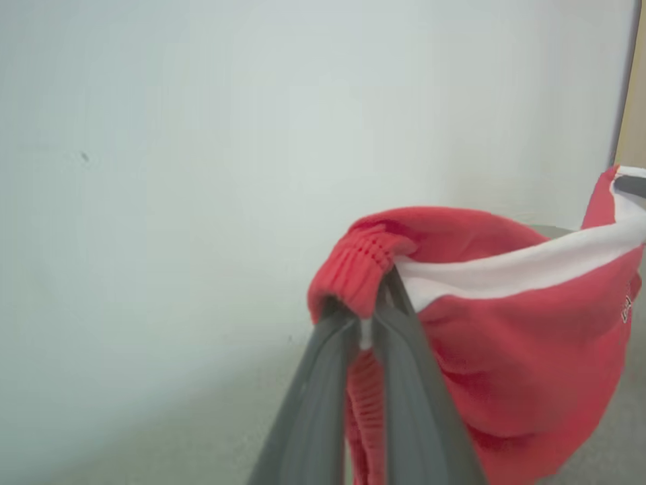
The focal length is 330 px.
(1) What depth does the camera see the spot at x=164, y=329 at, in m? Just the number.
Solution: 0.446
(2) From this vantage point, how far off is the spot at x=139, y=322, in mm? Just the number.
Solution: 430
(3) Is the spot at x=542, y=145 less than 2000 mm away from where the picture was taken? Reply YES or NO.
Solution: YES
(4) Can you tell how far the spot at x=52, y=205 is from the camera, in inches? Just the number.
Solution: 14.5
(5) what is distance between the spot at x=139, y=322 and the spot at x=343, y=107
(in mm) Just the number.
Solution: 407
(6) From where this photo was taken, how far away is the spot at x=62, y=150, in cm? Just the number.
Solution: 36.3
